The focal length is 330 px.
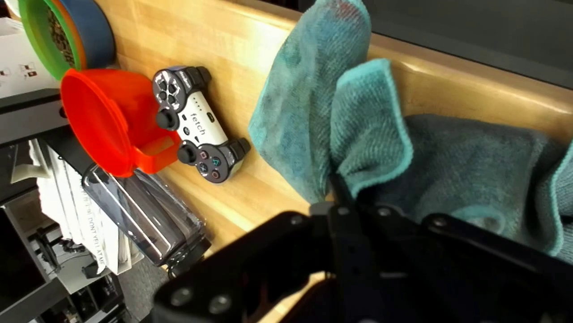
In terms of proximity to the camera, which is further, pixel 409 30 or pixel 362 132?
pixel 409 30

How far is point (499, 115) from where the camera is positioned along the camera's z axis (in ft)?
0.711

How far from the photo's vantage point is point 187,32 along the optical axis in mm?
356

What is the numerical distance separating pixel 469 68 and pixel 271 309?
0.684 feet

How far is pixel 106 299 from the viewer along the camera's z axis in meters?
5.487

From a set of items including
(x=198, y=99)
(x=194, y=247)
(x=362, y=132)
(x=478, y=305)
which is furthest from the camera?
(x=194, y=247)

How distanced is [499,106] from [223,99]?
0.861 ft

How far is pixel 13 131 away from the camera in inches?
19.34

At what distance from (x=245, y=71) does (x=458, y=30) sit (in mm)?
972

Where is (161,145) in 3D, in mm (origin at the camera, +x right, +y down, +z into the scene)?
(-154, -20, 405)

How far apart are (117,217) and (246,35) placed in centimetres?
33.9

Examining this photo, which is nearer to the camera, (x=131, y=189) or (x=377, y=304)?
(x=377, y=304)

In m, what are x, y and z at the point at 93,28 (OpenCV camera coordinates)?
(-0.247, -0.170, 0.421)

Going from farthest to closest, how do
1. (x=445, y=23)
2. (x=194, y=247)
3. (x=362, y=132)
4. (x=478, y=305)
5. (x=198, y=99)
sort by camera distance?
1. (x=445, y=23)
2. (x=194, y=247)
3. (x=198, y=99)
4. (x=362, y=132)
5. (x=478, y=305)

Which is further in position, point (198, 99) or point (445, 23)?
point (445, 23)

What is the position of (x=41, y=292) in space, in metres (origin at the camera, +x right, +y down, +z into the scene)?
(-3.233, 1.726, 4.330)

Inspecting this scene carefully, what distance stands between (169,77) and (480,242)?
31.8cm

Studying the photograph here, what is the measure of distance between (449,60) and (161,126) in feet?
0.939

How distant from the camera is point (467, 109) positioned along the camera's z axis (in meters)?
0.226

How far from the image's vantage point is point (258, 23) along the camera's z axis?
29.5 centimetres

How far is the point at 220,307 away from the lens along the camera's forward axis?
0.085m

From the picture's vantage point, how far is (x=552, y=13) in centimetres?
89.2

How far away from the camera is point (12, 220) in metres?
3.762
